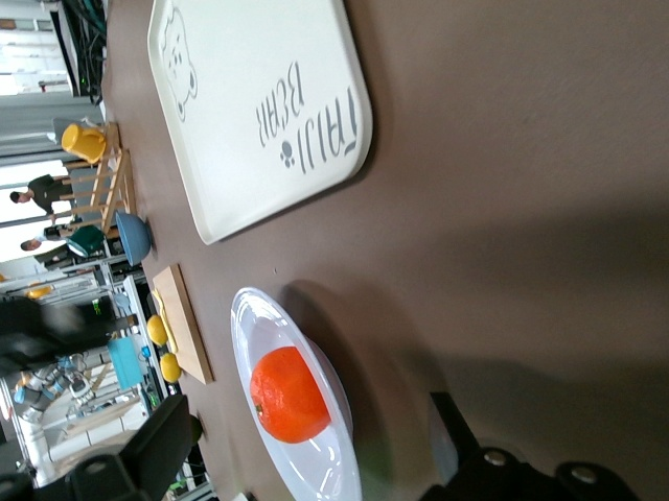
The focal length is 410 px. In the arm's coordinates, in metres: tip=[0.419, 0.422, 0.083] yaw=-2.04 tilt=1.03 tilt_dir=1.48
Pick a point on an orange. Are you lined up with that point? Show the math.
Orange: at (286, 397)
Where the gripper would land if it went straight down: (452, 330)
Offset right in the image ≈ -0.098 m
Offset up in the image ≈ -0.099 m
Image right, in the arm's axes = (cos(yaw), sin(yaw)) = (cos(-2.04), sin(-2.04)) = (-0.452, -0.892)
Image up, in the arm's axes = (-sin(yaw), cos(yaw)) = (0.892, -0.452)
Move = offset right × image right + offset up × image up = -0.098 × (-0.452, -0.892) + (-0.099) × (0.892, -0.452) = (-0.044, 0.132) m
Target = tip + move = (0.419, 0.422) + (-0.044, 0.132) = (0.375, 0.554) m
Length of the move = √((-0.044)² + 0.132²) = 0.139 m
Lined up (within 0.02 m)? 0.139 ≥ 0.02, so no
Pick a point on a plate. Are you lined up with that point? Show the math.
Plate: at (317, 469)
Where the gripper would land if it went straight down: (452, 330)
Offset right in the image ≈ -0.109 m
Offset up in the image ≈ -0.212 m
Image right, in the arm's axes = (cos(yaw), sin(yaw)) = (cos(-2.04), sin(-2.04)) = (-0.452, -0.892)
Image up, in the arm's axes = (-sin(yaw), cos(yaw)) = (0.892, -0.452)
Move = offset right × image right + offset up × image up = -0.109 × (-0.452, -0.892) + (-0.212) × (0.892, -0.452) = (-0.140, 0.193) m
Target = tip + move = (0.419, 0.422) + (-0.140, 0.193) = (0.279, 0.615) m
Length of the move = √((-0.140)² + 0.193²) = 0.238 m
Lined up (within 0.02 m)? 0.238 ≥ 0.02, so no
